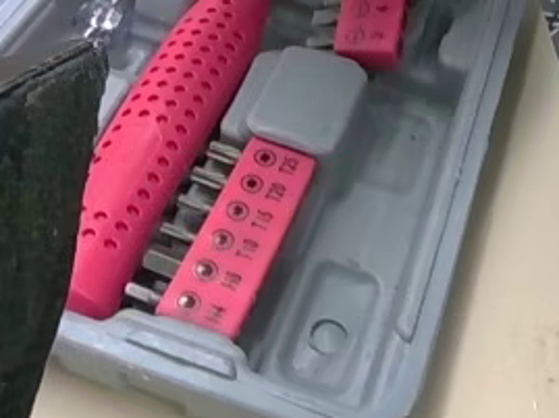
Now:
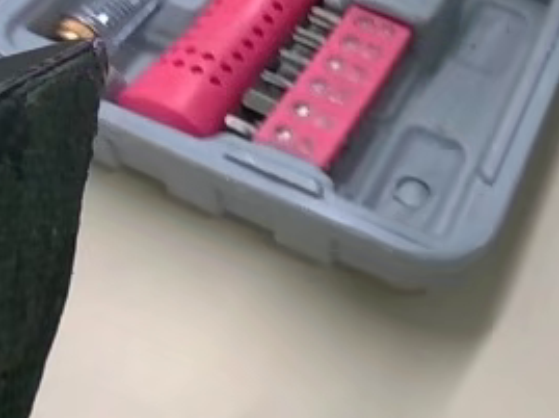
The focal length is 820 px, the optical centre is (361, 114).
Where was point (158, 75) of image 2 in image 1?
hidden
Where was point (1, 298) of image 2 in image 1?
on the gripper
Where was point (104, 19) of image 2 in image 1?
out of view
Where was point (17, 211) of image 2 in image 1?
on the gripper
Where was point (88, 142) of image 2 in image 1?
on the gripper
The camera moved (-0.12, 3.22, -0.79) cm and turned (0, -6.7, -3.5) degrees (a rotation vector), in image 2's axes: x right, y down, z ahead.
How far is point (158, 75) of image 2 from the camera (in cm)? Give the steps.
Same point in image 1: hidden, so can't triangulate
Depth ~ 18.2 cm
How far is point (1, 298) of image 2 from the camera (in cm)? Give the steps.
Same point in image 1: it moves with the camera, so can't triangulate
Depth ~ 6.8 cm
